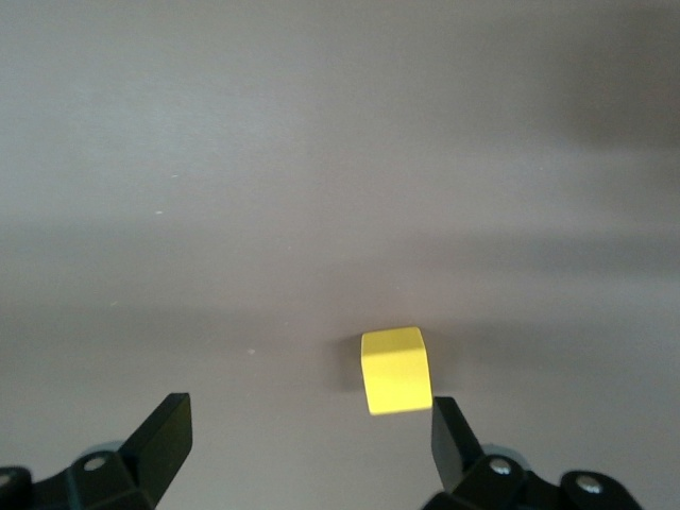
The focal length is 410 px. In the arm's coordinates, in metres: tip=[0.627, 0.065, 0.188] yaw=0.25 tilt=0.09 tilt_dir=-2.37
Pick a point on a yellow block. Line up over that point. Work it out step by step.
Yellow block: at (395, 369)
Going straight down, the gripper lands at: (344, 292)
Gap right in the image ≈ 0.041 m
Gap up in the image ≈ -0.046 m
Image right, in the arm's axes = (cos(yaw), sin(yaw)) = (cos(0.25), sin(0.25)) = (0.969, 0.247)
Image up, in the arm's axes = (-sin(yaw), cos(yaw)) = (-0.247, 0.969)
Move = gap right × image right + gap up × image up = 0.041 × (0.969, 0.247) + (-0.046) × (-0.247, 0.969) = (0.051, -0.034) m
New position = tip + move = (0.627, 0.065) + (0.051, -0.034) = (0.678, 0.031) m
Distance to move = √(0.051² + (-0.034)²) = 0.061 m
Lined up to begin with (within 0.02 m)? 0.061 ≥ 0.02, so no
